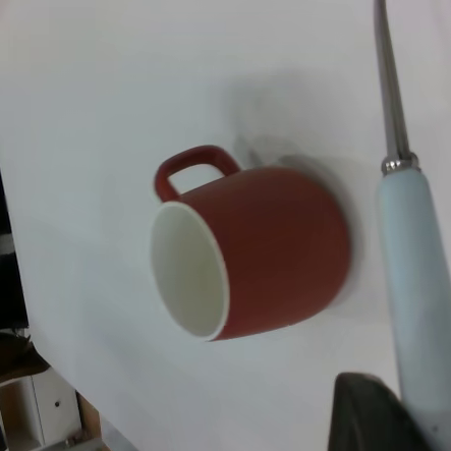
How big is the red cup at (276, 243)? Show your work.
Actual size ≈ 11.0 cm
Opposite edges: (151, 243), (349, 243)
Size in pixels = 349 − 151 = 198 px
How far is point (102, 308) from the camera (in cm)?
68.5
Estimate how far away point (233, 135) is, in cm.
41.1
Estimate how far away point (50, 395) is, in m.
3.45
